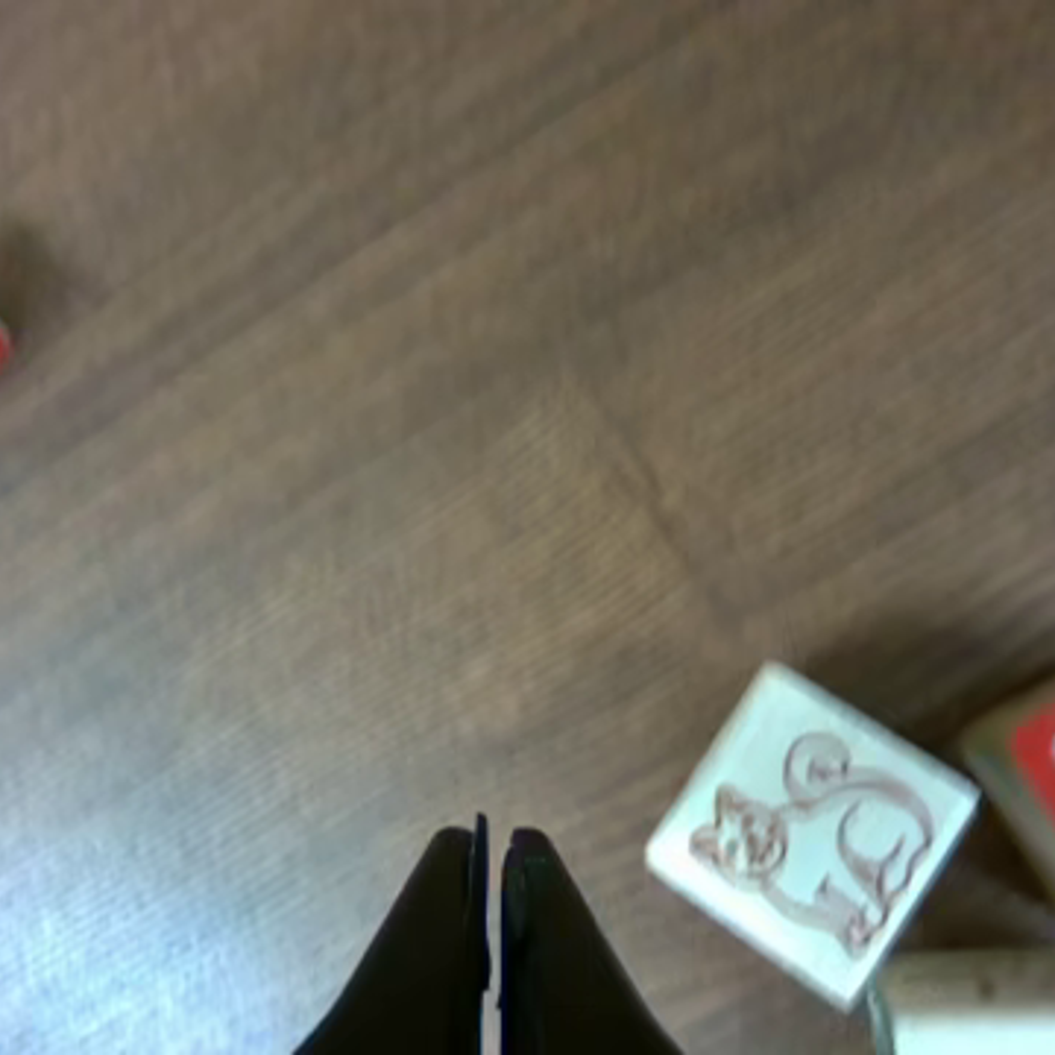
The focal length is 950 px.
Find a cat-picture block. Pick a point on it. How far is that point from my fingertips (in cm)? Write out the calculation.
Where the fingertips would meet: pixel (490, 874), depth ≈ 9.5 cm
Cat-picture block: pixel (810, 830), depth ≈ 11.8 cm
Forward = object depth − fingertip depth = 11.8 − 9.5 = 2.3 cm
Right of the fingertips ≈ 4.0 cm
Down from the fingertips ≈ 0.3 cm
Total distance = √(forward² + right² + down²) = √(2.3² + 4.0² + 0.3²) = 4.6 cm
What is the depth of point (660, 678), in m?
0.156
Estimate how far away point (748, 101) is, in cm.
17.4
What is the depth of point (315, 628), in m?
0.174
